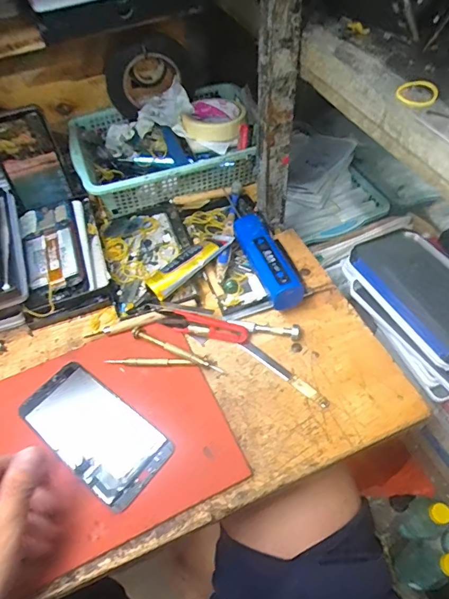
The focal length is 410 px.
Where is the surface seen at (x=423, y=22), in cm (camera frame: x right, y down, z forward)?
(15.8, -22.0, 32.9)

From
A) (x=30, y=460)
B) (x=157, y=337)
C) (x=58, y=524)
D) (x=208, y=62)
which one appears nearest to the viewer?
(x=30, y=460)

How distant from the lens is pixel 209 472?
0.373m

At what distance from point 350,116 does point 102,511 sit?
40.1 cm

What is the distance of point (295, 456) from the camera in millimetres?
379

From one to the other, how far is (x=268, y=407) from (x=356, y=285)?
186mm

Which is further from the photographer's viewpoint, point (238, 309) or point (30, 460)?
point (238, 309)

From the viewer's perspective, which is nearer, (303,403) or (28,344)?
(303,403)

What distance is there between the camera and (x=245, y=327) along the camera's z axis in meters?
0.456

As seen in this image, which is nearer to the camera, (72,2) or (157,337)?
(72,2)

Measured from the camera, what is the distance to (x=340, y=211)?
2.301ft

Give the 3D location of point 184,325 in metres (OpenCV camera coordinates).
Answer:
(-0.045, 0.029, 0.462)

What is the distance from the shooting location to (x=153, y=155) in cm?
59.3

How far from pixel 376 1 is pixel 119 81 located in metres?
0.329

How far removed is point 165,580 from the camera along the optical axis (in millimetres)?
692

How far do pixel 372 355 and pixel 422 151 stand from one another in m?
0.213

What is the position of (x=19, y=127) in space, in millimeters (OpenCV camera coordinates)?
(-239, -201, 483)

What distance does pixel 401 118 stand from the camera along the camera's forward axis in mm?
305

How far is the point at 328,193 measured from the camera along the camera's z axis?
27.45 inches

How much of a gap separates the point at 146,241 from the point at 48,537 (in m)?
0.343

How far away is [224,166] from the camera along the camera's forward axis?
21.59 inches

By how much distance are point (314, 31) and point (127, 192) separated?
0.280m

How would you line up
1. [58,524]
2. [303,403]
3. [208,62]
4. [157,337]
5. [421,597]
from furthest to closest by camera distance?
[421,597] > [208,62] > [157,337] > [303,403] > [58,524]
